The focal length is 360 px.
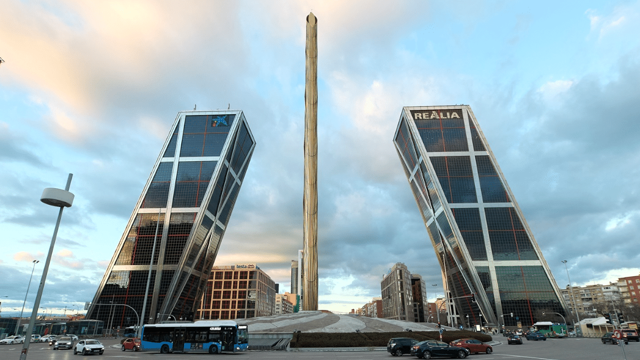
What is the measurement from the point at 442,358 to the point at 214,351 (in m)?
18.8

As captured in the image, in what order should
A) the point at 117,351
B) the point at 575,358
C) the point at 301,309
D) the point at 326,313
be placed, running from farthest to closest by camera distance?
1. the point at 301,309
2. the point at 326,313
3. the point at 117,351
4. the point at 575,358

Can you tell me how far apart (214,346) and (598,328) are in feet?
185

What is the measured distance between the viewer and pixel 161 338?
1275 inches

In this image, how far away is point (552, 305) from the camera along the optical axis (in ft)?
261

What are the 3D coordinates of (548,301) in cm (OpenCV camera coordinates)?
(5089, 2708, 7981)

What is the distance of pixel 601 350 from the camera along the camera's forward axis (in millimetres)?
28172

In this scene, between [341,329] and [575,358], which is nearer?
[575,358]

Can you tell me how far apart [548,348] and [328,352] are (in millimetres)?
19433

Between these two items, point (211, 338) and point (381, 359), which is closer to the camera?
point (381, 359)

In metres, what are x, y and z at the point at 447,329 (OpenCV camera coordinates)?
(16.55, 19.42, 46.44)

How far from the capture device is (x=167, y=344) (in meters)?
32.0

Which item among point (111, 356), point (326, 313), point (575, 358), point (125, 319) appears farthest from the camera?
point (125, 319)

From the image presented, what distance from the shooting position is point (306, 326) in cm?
4178

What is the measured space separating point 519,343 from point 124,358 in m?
40.8

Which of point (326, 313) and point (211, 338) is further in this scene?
point (326, 313)

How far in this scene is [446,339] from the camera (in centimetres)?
3725

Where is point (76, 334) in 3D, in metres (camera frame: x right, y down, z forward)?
(-46.45, 29.41, 68.38)

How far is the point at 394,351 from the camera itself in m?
28.1

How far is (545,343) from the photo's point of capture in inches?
1571

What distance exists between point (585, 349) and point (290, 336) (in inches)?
1058

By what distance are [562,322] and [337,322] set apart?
63.6 meters

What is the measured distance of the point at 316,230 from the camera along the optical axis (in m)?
64.0
